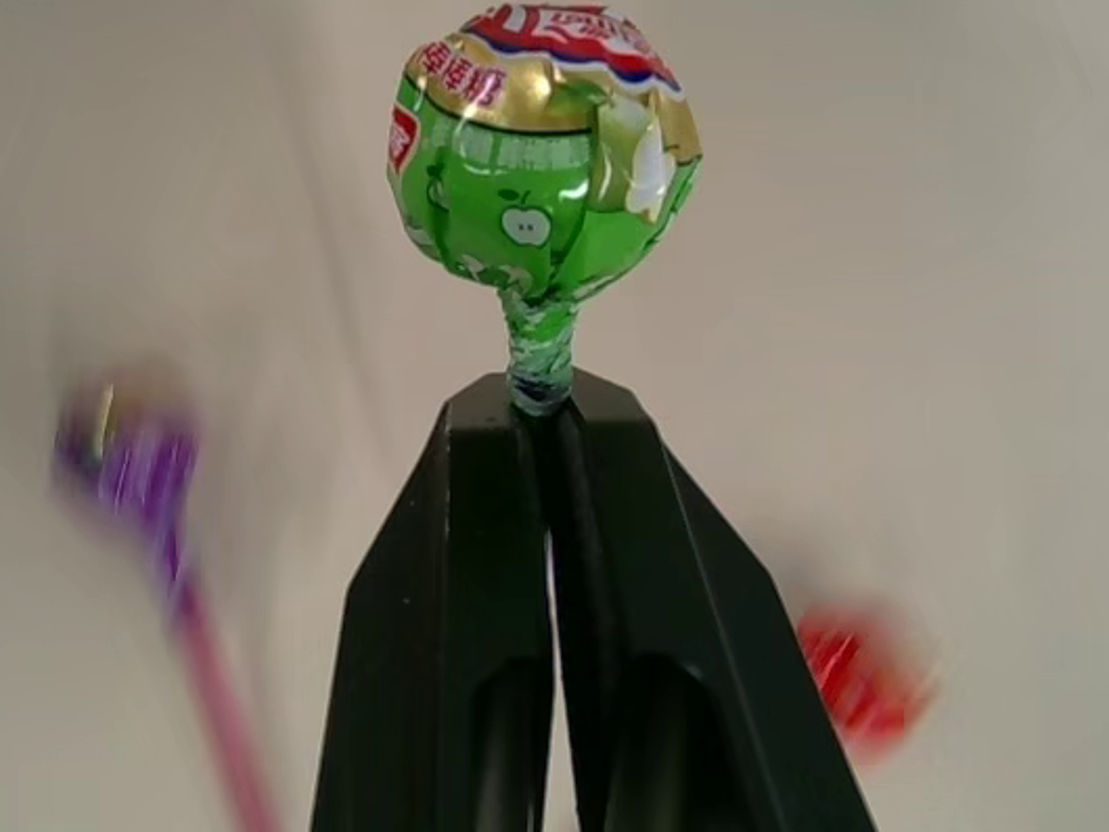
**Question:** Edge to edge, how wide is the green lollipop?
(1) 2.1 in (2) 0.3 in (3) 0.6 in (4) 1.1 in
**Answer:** (4) 1.1 in

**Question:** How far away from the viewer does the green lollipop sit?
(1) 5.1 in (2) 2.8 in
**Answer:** (2) 2.8 in

